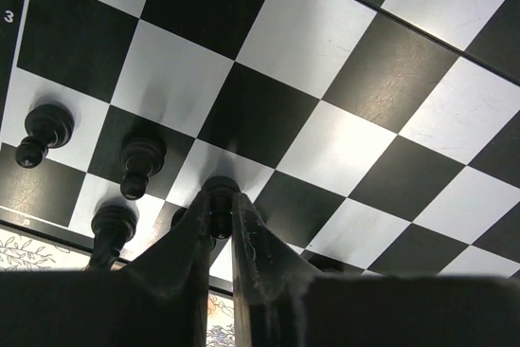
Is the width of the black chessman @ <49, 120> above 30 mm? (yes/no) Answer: No
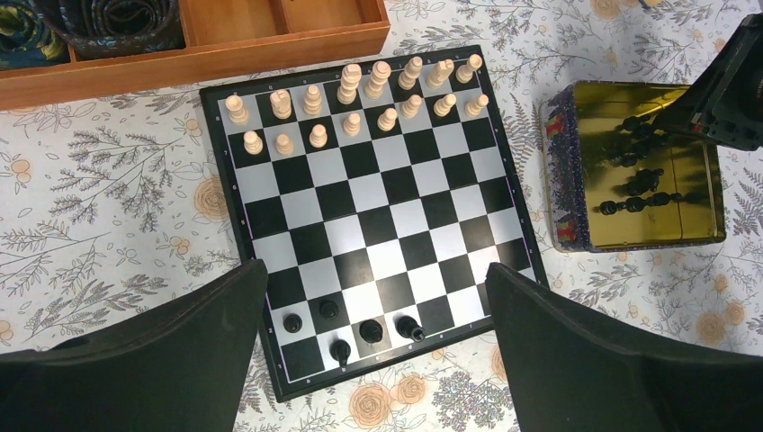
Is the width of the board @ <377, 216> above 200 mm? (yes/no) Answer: Yes
